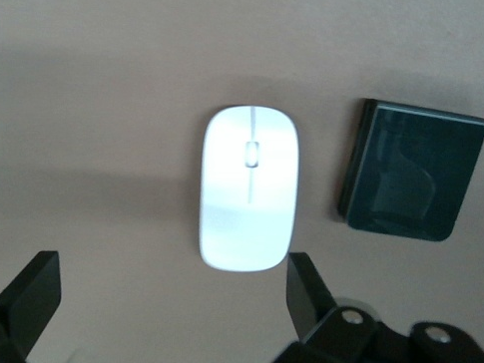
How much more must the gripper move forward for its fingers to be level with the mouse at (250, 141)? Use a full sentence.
The fingertips would draw even with the mouse after a forward move of 67 mm.

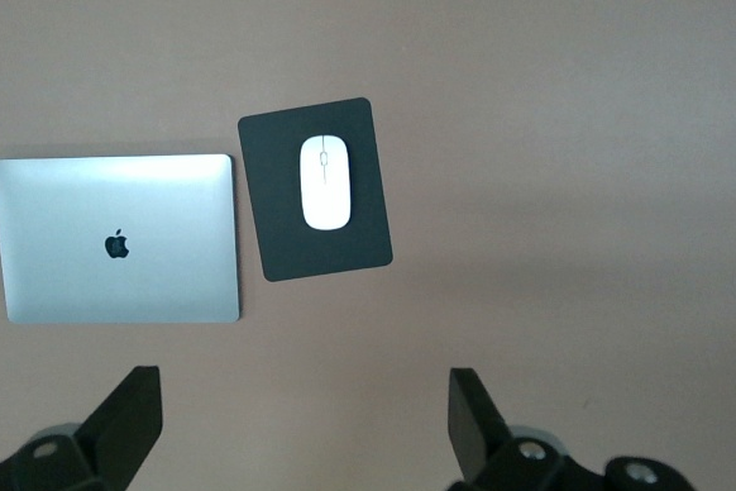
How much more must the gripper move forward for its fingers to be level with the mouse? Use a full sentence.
The fingertips would draw even with the mouse after a forward move of 426 mm.

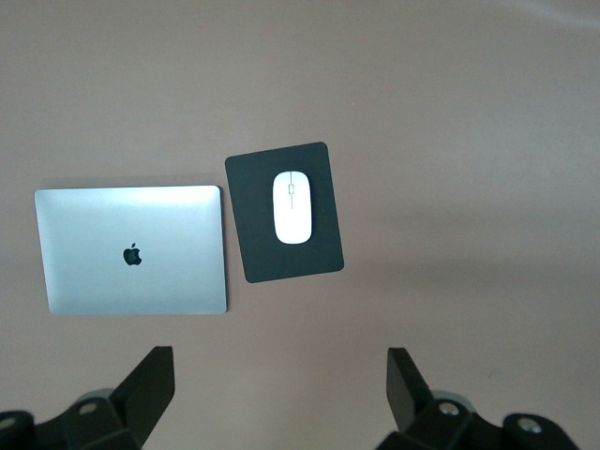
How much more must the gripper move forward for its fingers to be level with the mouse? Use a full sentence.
The fingertips would draw even with the mouse after a forward move of 404 mm.

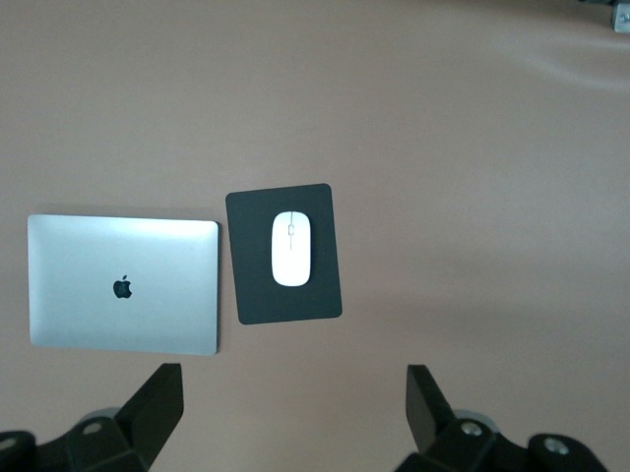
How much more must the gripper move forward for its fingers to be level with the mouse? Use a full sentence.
The fingertips would draw even with the mouse after a forward move of 411 mm.

